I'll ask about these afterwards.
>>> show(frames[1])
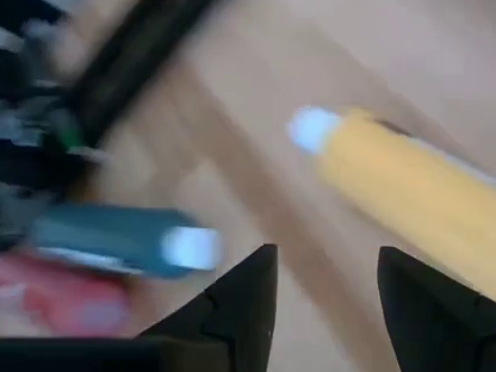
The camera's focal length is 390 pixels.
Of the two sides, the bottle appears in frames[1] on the right.
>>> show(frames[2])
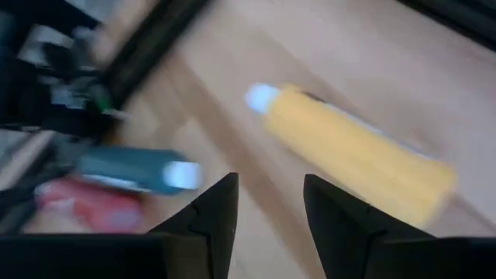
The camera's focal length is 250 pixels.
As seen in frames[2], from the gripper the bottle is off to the right.
